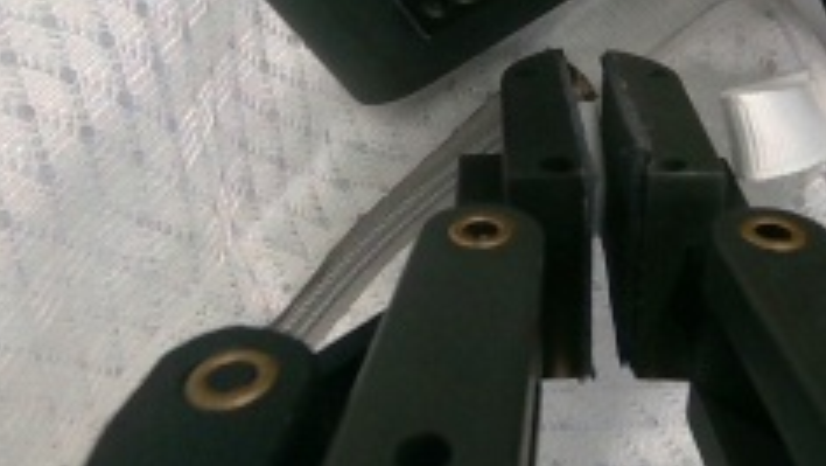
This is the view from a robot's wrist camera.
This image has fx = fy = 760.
Give me the depth of the white tag. Round it.
Approximately 5 inches
